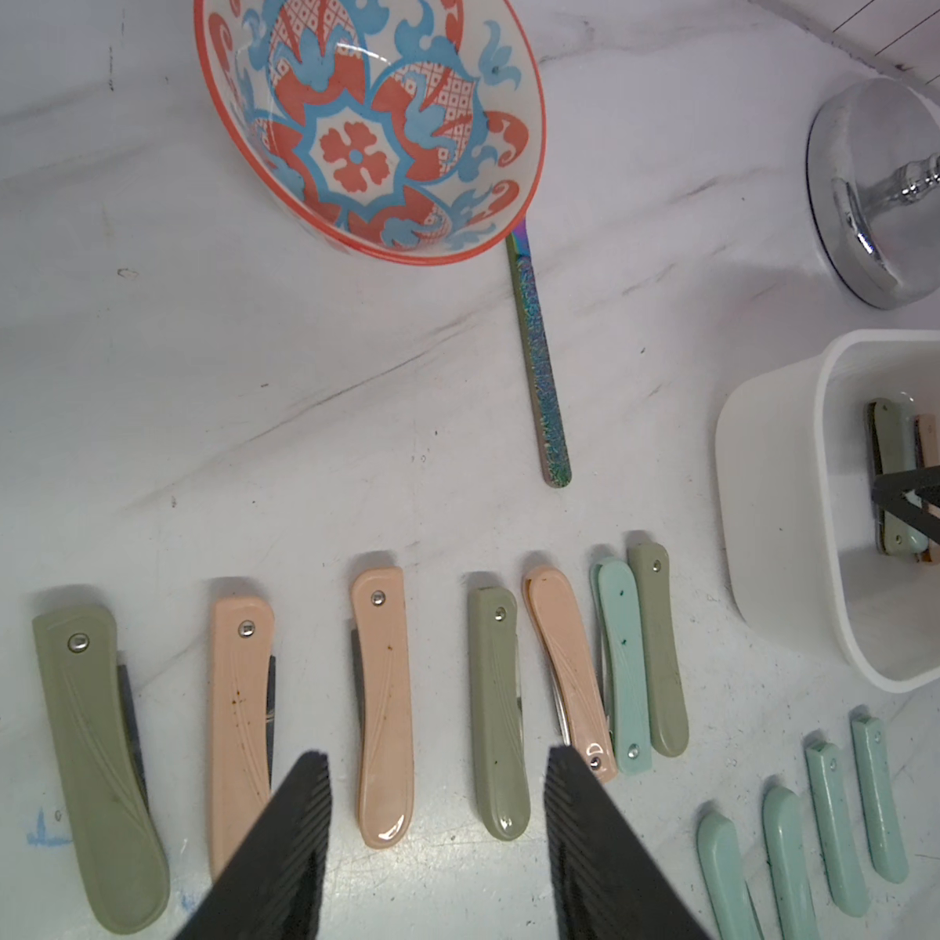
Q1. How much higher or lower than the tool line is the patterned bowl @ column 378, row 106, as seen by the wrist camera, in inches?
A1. The up/down offset of the patterned bowl @ column 378, row 106 from the tool axis, in the end effector's frame, is 4.6 in up.

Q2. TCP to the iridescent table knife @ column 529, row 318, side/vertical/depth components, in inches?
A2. Relative to the jaws and in their own frame, the iridescent table knife @ column 529, row 318 is 2.1 in to the right, 1.4 in up and 7.6 in forward.

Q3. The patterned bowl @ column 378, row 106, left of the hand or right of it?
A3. With the gripper as reference, the patterned bowl @ column 378, row 106 sits to the left.

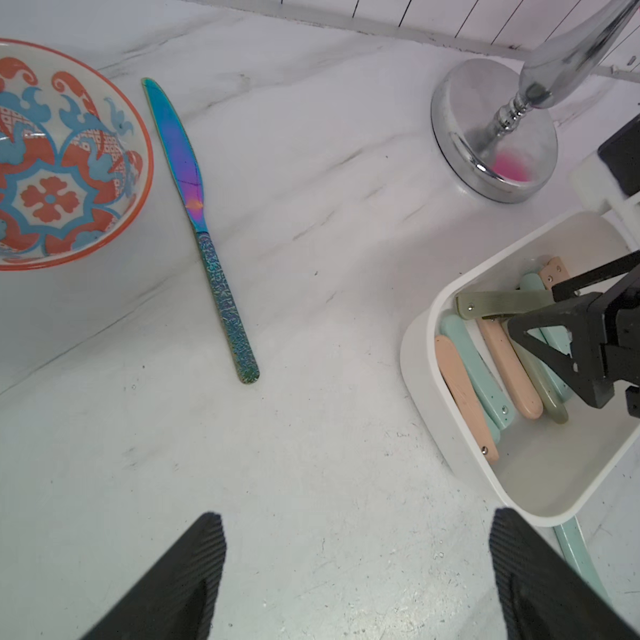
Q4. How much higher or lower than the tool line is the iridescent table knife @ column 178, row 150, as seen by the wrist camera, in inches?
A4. The up/down offset of the iridescent table knife @ column 178, row 150 from the tool axis, in the end effector's frame, is 2.9 in up.

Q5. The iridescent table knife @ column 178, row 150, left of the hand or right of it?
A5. With the gripper as reference, the iridescent table knife @ column 178, row 150 sits to the left.

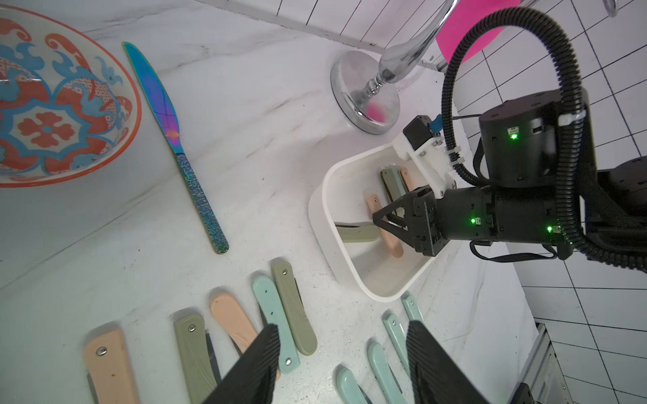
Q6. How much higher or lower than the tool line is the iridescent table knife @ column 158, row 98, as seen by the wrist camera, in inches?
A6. The up/down offset of the iridescent table knife @ column 158, row 98 from the tool axis, in the end effector's frame, is 2.9 in up.

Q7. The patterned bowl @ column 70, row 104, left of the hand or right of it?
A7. With the gripper as reference, the patterned bowl @ column 70, row 104 sits to the left.

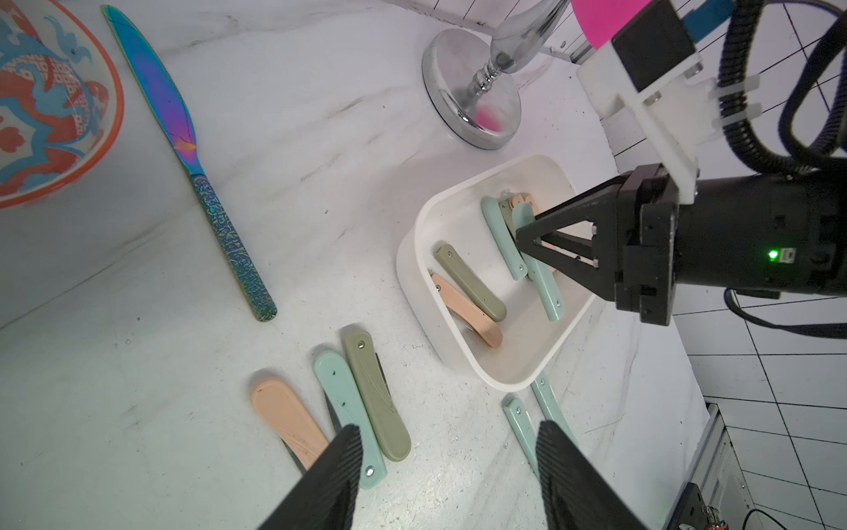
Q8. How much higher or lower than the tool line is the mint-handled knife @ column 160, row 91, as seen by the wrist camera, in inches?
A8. The up/down offset of the mint-handled knife @ column 160, row 91 from the tool axis, in the end effector's frame, is 3.8 in up.

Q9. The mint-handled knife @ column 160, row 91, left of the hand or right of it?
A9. With the gripper as reference, the mint-handled knife @ column 160, row 91 sits to the left.

